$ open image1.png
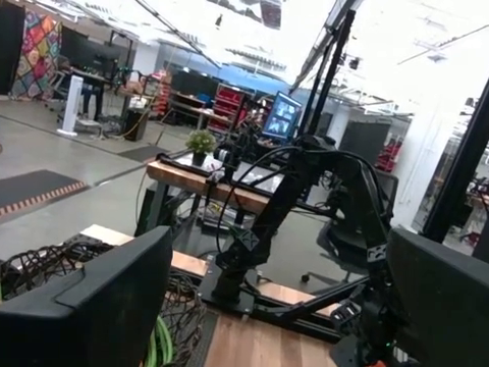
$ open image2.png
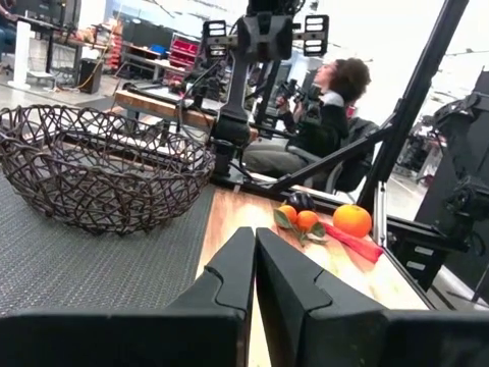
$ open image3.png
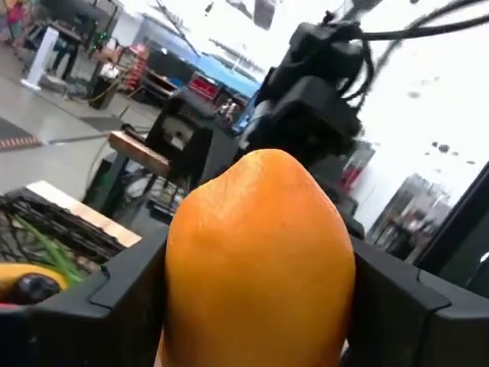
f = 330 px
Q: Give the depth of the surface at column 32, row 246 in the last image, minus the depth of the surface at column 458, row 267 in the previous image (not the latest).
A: -2353 millimeters
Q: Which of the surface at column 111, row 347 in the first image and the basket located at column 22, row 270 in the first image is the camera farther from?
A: the basket located at column 22, row 270 in the first image
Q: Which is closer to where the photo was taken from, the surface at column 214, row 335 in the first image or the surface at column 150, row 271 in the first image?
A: the surface at column 150, row 271 in the first image
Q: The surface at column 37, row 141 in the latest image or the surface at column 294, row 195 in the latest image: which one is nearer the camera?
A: the surface at column 294, row 195 in the latest image
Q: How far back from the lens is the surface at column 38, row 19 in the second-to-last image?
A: 4701 millimeters
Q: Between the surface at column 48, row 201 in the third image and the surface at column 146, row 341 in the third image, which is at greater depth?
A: the surface at column 48, row 201 in the third image
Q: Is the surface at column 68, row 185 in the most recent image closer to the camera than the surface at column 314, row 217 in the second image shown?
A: no
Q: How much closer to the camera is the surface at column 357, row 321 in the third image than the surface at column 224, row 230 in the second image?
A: 472 millimeters
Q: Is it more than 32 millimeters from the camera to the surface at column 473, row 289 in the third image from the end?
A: yes
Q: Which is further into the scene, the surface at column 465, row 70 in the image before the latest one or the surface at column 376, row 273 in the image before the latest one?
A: the surface at column 465, row 70 in the image before the latest one
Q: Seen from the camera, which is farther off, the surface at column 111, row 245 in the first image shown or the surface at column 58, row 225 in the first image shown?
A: the surface at column 58, row 225 in the first image shown
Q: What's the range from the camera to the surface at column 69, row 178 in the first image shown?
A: 3516 millimeters
